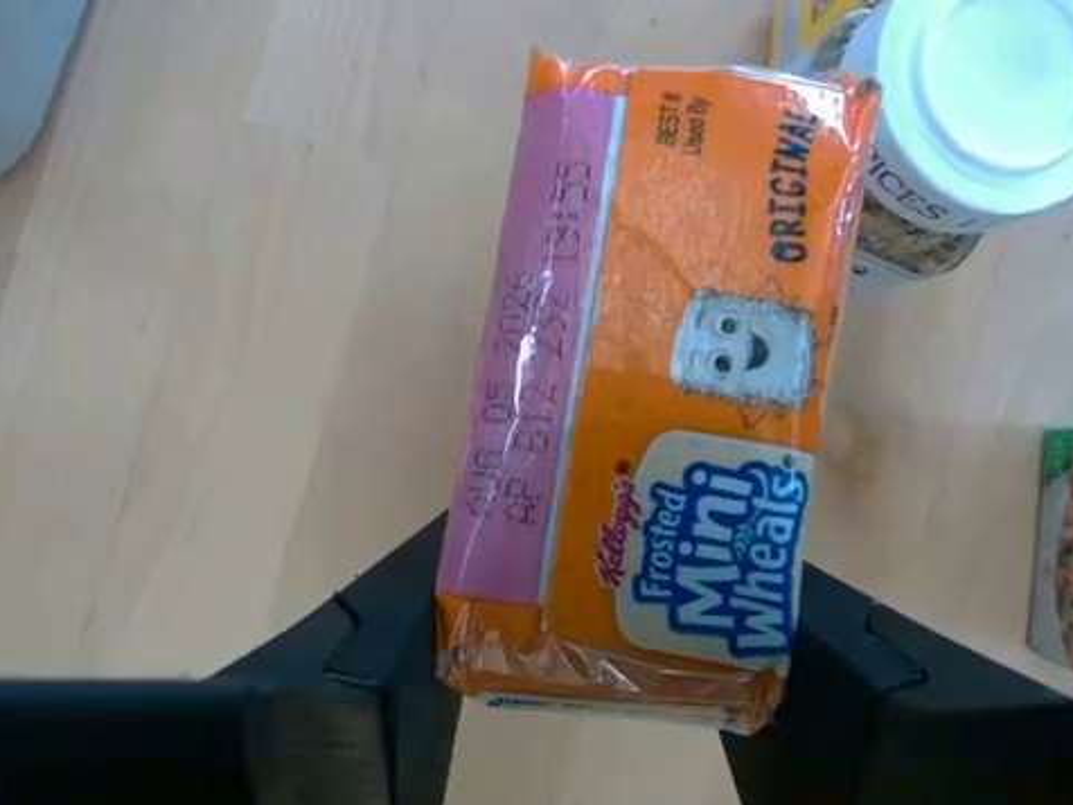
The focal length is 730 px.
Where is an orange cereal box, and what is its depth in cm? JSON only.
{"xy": [621, 564], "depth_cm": 7.2}
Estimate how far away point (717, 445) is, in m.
0.071
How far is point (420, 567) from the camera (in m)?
0.083
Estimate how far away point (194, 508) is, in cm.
20.5
